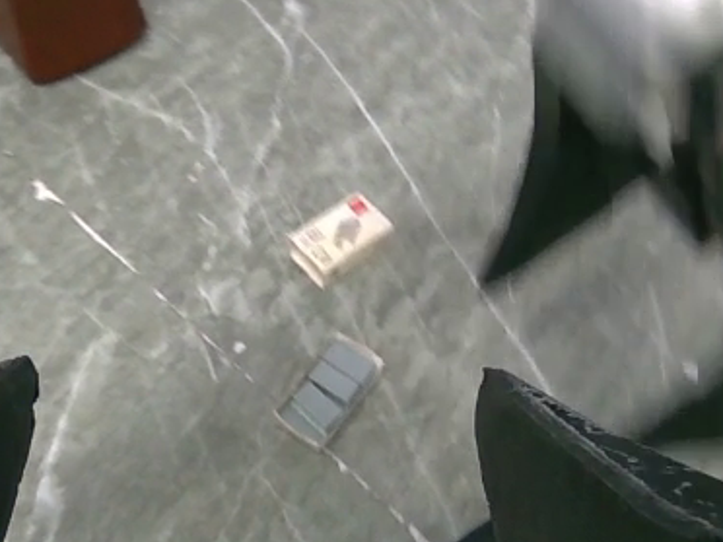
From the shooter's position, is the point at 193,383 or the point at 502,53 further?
the point at 502,53

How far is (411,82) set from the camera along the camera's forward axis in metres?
0.531

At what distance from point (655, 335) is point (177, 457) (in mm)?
269

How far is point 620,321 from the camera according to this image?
0.441 metres

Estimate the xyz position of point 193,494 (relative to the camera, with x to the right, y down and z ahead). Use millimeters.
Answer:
(-82, 109, 360)

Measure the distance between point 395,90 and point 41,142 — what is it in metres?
0.236

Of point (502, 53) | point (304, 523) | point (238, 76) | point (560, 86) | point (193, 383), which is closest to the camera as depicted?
point (560, 86)

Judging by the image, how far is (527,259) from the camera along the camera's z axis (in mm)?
328

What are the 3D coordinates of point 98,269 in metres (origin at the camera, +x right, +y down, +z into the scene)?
(-0.151, -0.001, 0.423)

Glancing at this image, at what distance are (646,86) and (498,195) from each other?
0.304m

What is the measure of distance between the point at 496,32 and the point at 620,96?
40.2 centimetres

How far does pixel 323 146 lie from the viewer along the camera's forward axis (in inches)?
19.32

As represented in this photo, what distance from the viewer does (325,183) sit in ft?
1.557

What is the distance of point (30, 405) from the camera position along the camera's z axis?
0.145 m

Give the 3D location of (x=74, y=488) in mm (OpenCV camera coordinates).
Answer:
(-139, 106, 354)

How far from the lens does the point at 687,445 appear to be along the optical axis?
254mm

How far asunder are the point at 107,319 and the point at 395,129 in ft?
0.732

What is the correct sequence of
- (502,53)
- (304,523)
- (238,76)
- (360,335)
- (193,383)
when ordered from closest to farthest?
(304,523) < (193,383) < (360,335) < (238,76) < (502,53)

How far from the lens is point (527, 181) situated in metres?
0.300

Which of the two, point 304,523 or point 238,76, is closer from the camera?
point 304,523

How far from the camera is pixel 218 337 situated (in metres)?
0.408

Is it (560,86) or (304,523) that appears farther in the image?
(304,523)

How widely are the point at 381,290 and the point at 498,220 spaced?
9.0 centimetres
